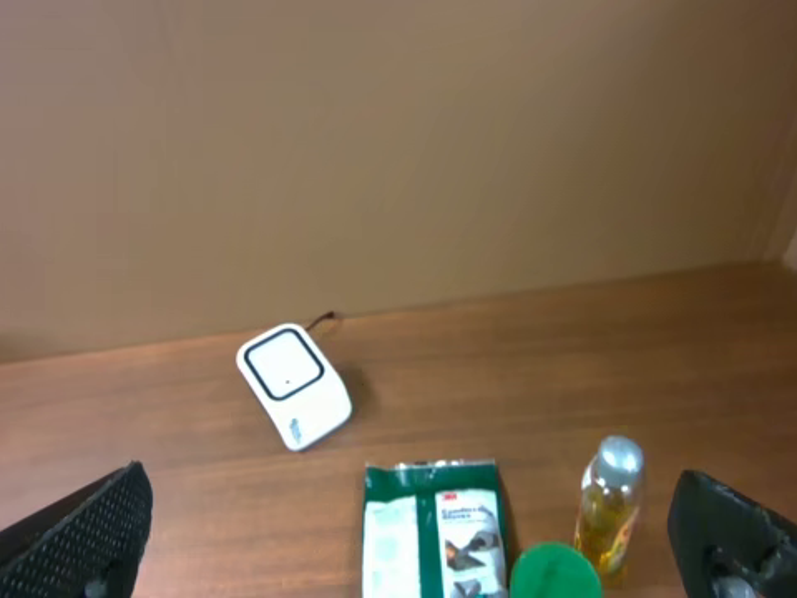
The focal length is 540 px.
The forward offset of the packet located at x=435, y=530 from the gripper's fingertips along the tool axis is 293 mm.
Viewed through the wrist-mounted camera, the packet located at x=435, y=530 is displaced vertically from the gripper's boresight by 333 mm down.
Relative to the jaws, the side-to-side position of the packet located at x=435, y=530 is 22 mm to the right.
